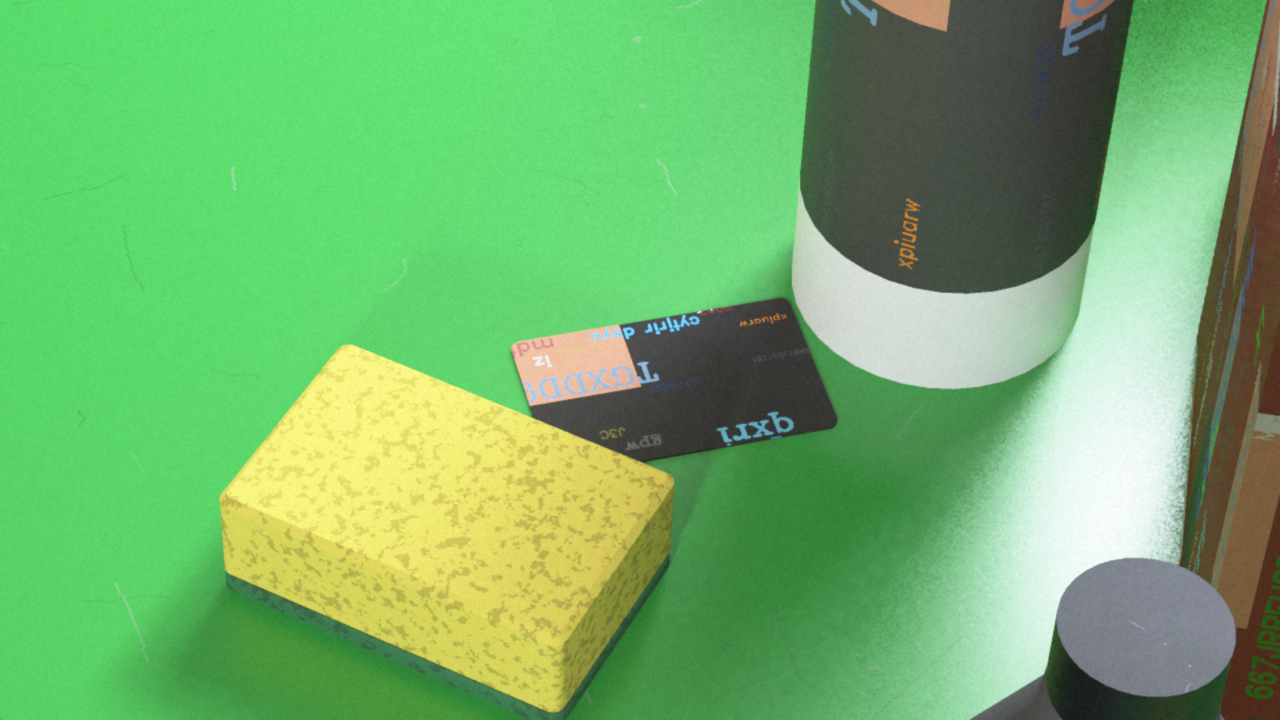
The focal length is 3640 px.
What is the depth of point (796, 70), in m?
1.16
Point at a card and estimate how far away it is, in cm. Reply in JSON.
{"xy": [679, 381], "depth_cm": 106.7}
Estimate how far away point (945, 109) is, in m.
0.99
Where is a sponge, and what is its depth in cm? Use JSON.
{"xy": [448, 533], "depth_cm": 97.5}
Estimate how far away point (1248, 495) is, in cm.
85.1
